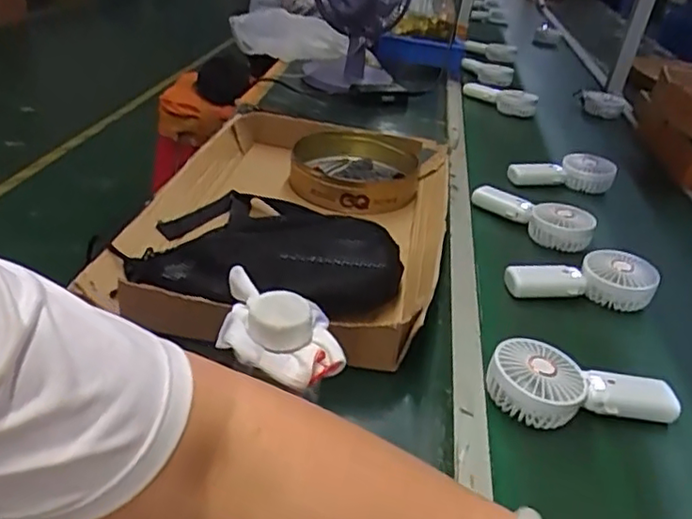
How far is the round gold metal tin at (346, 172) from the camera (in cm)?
90.8
